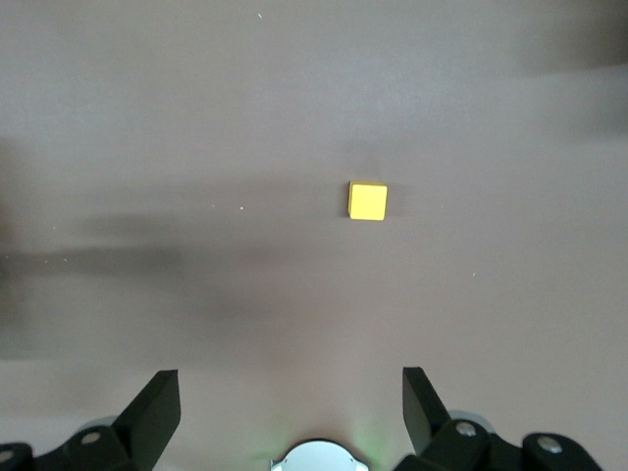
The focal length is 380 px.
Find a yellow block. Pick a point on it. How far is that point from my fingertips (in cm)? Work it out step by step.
Where the fingertips would meet: pixel (291, 375), depth ≈ 16.4 cm
Yellow block: pixel (367, 195), depth ≈ 54.4 cm
Forward = object depth − fingertip depth = 54.4 − 16.4 = 38.0 cm
Right of the fingertips ≈ 8.4 cm
Down from the fingertips ≈ -11.9 cm
Distance = √(forward² + right² + down²) = √(38.0² + 8.4² + (-11.9)²) = 40.7 cm
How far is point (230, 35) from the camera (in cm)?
53.2
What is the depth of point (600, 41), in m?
0.523
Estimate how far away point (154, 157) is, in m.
0.580
